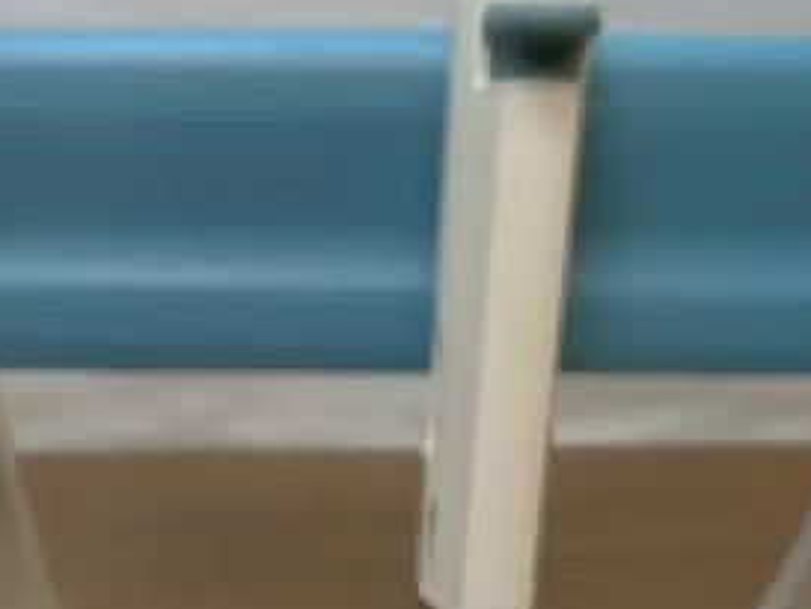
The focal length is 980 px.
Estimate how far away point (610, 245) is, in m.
0.209
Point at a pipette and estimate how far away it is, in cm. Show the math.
Position in the image: (503, 331)
Endpoints: (435, 349), (557, 361)
Apparent size = √((557 - 435)² + (361 - 349)²) = 123 px
Physical size ≈ 2.4 cm
Distance from the camera = focal length · physical size / apparent size = 980 · 2.4 / 123 = 19.1 cm
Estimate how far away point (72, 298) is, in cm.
21.1
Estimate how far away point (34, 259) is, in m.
0.209
